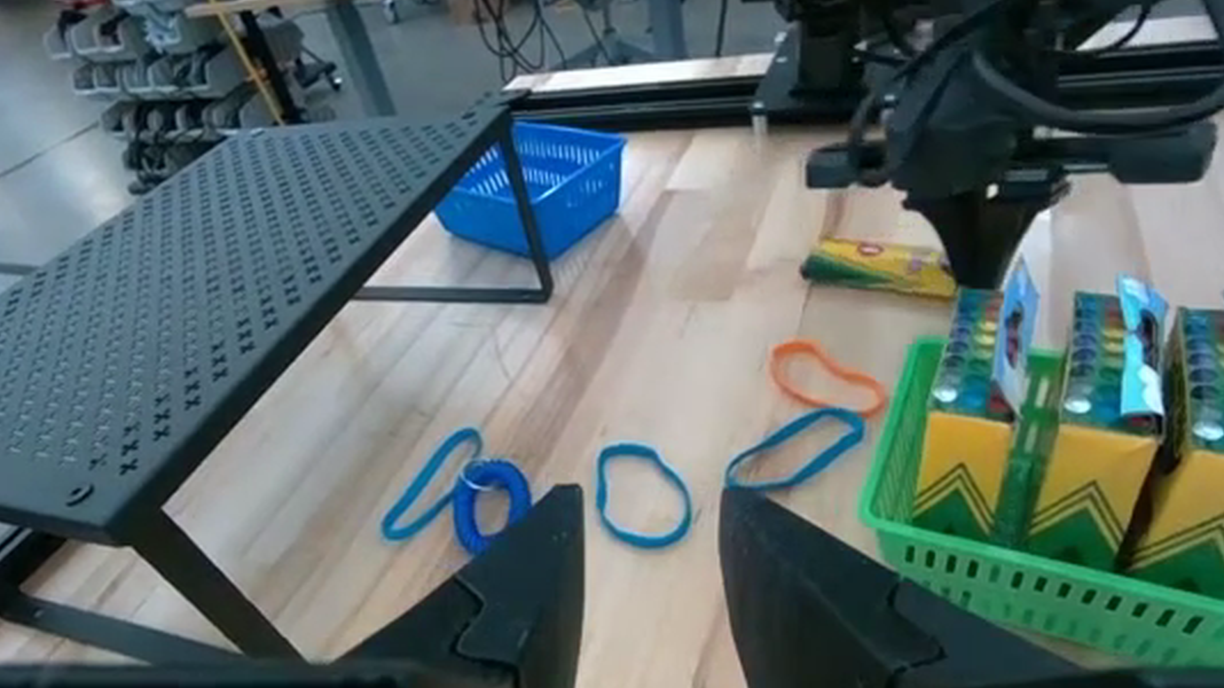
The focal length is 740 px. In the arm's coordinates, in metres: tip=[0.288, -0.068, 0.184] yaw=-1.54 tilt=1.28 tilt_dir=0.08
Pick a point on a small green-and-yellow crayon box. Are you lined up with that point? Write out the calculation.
Small green-and-yellow crayon box: pixel (1110, 397)
Going straight down, the gripper lands: below the image
Gap right in the image ≈ 0.137 m
Gap up in the image ≈ 0.105 m
Image right, in the arm's axes = (cos(yaw), sin(yaw)) = (cos(-1.54), sin(-1.54)) = (0.031, -1.000)
Image up, in the arm's axes = (-sin(yaw), cos(yaw)) = (1.000, 0.031)
Move = gap right × image right + gap up × image up = 0.137 × (0.031, -1.000) + 0.105 × (1.000, 0.031) = (0.109, -0.134) m
Target = tip + move = (0.288, -0.068) + (0.109, -0.134) = (0.397, -0.202) m
Length of the move = √(0.109² + (-0.134)²) = 0.173 m
Lined up (within 0.02 m)? 0.173 ≥ 0.02, so no
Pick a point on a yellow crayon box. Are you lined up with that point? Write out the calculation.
Yellow crayon box: pixel (977, 397)
Going straight down, the gripper lands: below the image
Gap right in the image ≈ 0.103 m
Gap up in the image ≈ 0.116 m
Image right, in the arm's axes = (cos(yaw), sin(yaw)) = (cos(-1.54), sin(-1.54)) = (0.031, -1.000)
Image up, in the arm's axes = (-sin(yaw), cos(yaw)) = (1.000, 0.031)
Move = gap right × image right + gap up × image up = 0.103 × (0.031, -1.000) + 0.116 × (1.000, 0.031) = (0.119, -0.099) m
Target = tip + move = (0.288, -0.068) + (0.119, -0.099) = (0.407, -0.167) m
Length of the move = √(0.119² + (-0.099)²) = 0.155 m
Lined up (within 0.02 m)? 0.155 ≥ 0.02, so no
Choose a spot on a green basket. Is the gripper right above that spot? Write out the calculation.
Green basket: pixel (1149, 622)
Going straight down, the gripper lands: below the image
Gap right in the image ≈ 0.146 m
Gap up in the image ≈ 0.072 m
Image right, in the arm's axes = (cos(yaw), sin(yaw)) = (cos(-1.54), sin(-1.54)) = (0.031, -1.000)
Image up, in the arm's axes = (-sin(yaw), cos(yaw)) = (1.000, 0.031)
Move = gap right × image right + gap up × image up = 0.146 × (0.031, -1.000) + 0.072 × (1.000, 0.031) = (0.077, -0.144) m
Target = tip + move = (0.288, -0.068) + (0.077, -0.144) = (0.365, -0.212) m
Length of the move = √(0.077² + (-0.144)²) = 0.163 m
Lined up (within 0.02 m)? 0.163 ≥ 0.02, so no
